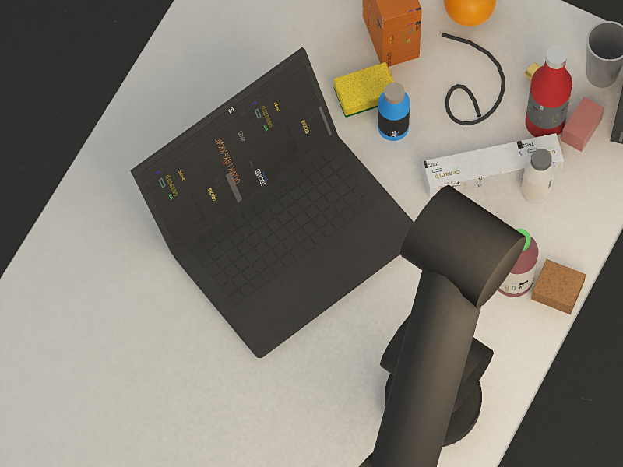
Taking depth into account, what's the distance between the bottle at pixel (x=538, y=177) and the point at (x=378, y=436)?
2.0 ft
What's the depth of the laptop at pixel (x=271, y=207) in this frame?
11.2 ft
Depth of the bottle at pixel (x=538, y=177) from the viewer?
10.9 ft
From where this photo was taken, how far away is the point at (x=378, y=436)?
9.4 ft
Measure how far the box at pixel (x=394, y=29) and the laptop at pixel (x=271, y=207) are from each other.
1.1 ft
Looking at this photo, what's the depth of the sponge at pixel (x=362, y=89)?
11.4 ft
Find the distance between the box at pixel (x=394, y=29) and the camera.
11.1 ft
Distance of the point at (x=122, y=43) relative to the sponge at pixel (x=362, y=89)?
3.4 ft
